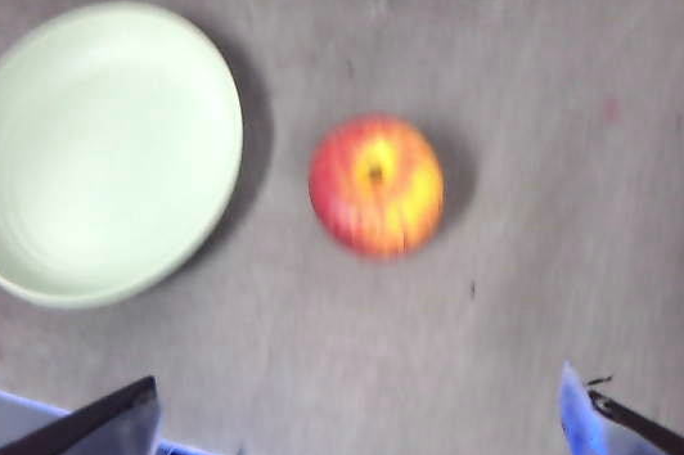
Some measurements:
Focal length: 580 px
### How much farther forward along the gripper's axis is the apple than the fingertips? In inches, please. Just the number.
6.7

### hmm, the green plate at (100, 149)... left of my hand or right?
left

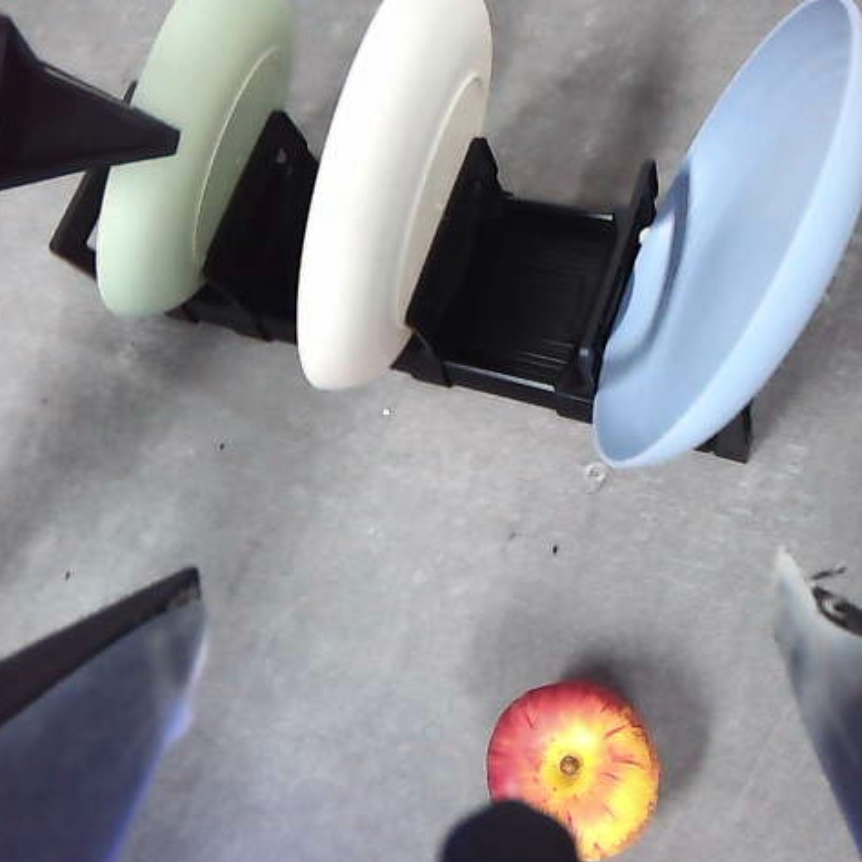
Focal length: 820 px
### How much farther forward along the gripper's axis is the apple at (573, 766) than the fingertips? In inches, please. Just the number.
5.5

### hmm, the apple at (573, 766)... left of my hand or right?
right

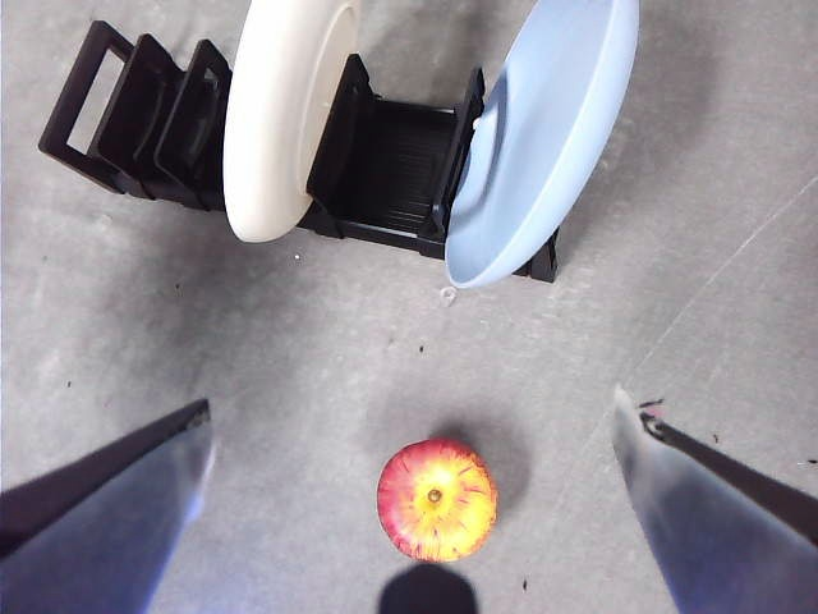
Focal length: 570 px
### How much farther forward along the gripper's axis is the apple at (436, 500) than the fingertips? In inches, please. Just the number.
5.9

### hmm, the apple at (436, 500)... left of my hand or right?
right

